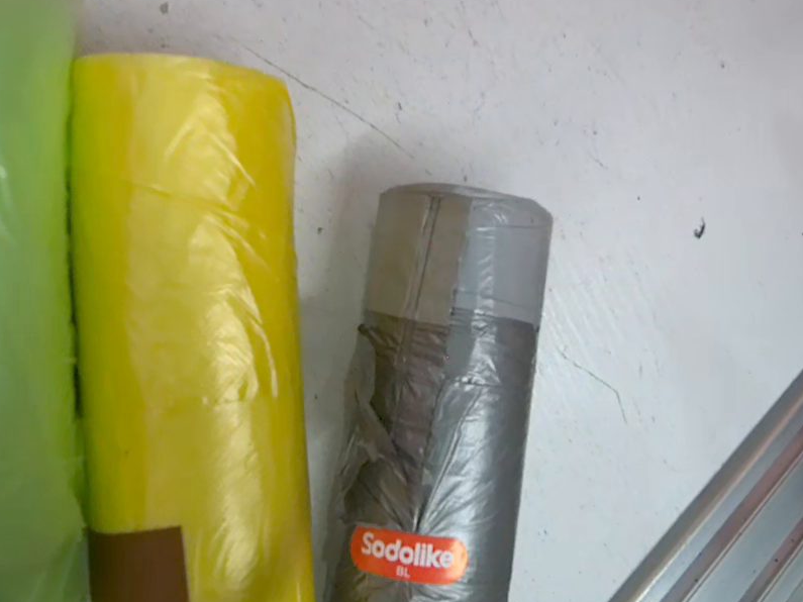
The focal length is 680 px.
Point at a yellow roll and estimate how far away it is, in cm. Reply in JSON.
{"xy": [185, 127], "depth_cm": 12.3}
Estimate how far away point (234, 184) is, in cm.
12.9
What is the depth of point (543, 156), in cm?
21.2
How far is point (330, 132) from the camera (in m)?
0.18
